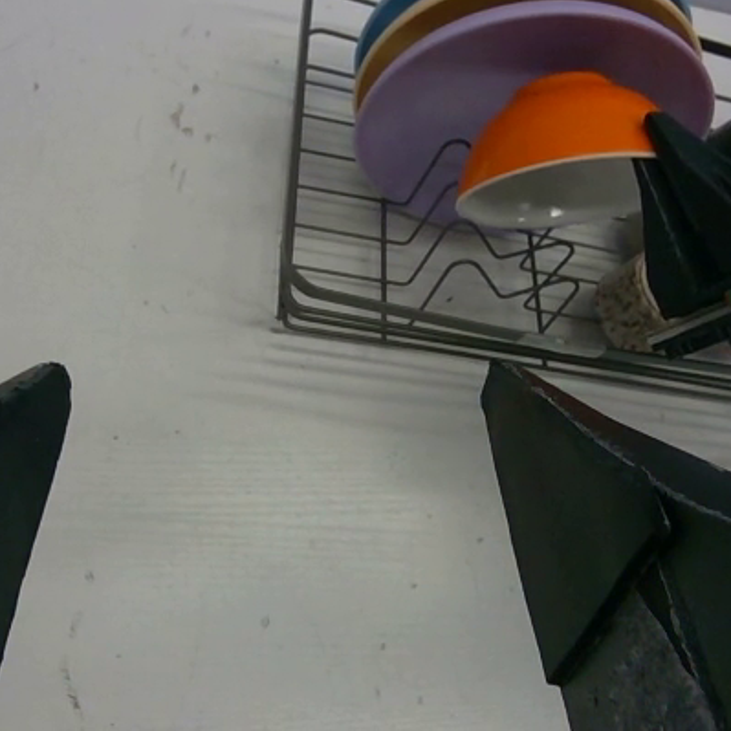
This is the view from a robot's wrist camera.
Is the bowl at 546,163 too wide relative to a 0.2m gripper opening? No.
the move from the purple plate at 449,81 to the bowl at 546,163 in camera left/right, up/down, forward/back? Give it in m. right: 0.034, down: 0.054, back: 0.055
